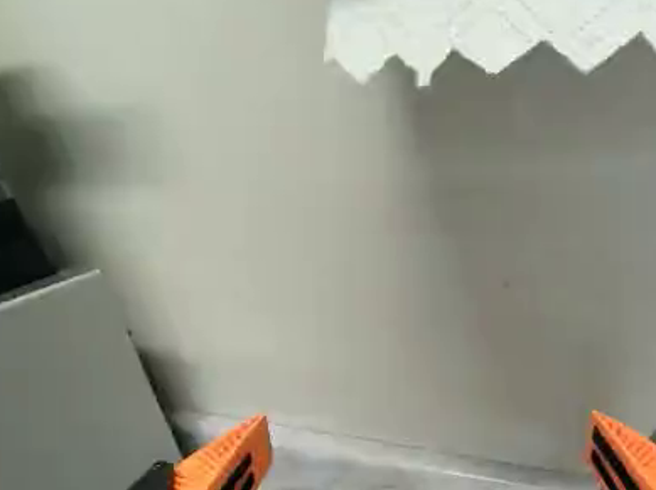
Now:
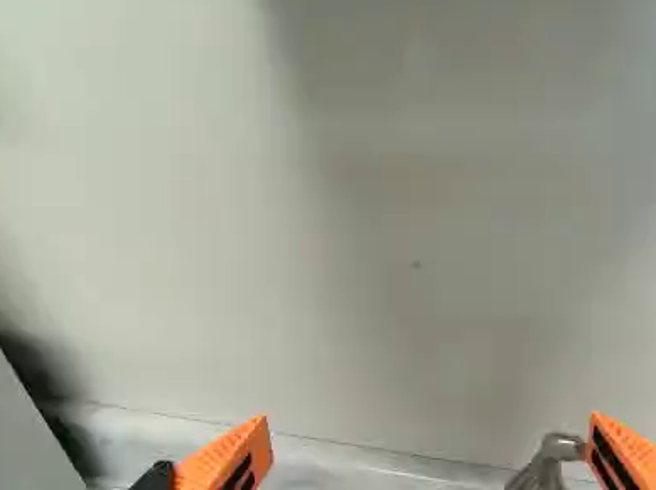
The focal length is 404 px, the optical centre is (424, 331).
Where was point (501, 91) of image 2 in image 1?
[597, 137]
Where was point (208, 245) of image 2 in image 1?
[322, 270]
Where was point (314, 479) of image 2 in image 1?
[401, 482]
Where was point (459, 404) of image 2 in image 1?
[542, 413]
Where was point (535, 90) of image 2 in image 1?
[627, 135]
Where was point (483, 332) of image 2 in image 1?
[568, 345]
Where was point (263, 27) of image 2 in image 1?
[391, 91]
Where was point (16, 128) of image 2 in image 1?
[163, 174]
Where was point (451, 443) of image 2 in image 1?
[531, 450]
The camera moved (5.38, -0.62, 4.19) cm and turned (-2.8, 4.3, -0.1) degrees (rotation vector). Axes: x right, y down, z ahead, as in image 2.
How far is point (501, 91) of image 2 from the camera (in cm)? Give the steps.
Match in image 1: (597, 137)
Lens distortion: small
With the camera's turn undone = (597, 137) rotated by (2.8, -4.3, 0.1) degrees = (566, 118)
Parallax in x = 566 − 501 = 65 px
Pixels from centre = 566 − 424 = 142 px
Depth = (focal length × move right − pixels from centre × move ahead) ÷ parallax = (404 × 5.38 − 142 × 4.19) ÷ 65 = (2173.52 − 594.98) ÷ 65 = 1578.54 ÷ 65 = 24.3 cm
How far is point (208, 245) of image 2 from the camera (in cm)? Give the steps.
Match in image 1: (322, 270)
Lens distortion: small
With the camera's turn undone = (322, 270) rotated by (2.8, -4.3, 0.1) degrees = (288, 248)
Parallax in x = 288 − 208 = 80 px
Pixels from centre = 288 − 424 = -136 px
Depth = (focal length × move right − pixels from centre × move ahead) ÷ parallax = (404 × 5.38 − (-136) × 4.19) ÷ 80 = (2173.52 − (-569.84)) ÷ 80 = 2743.36 ÷ 80 = 34.3 cm
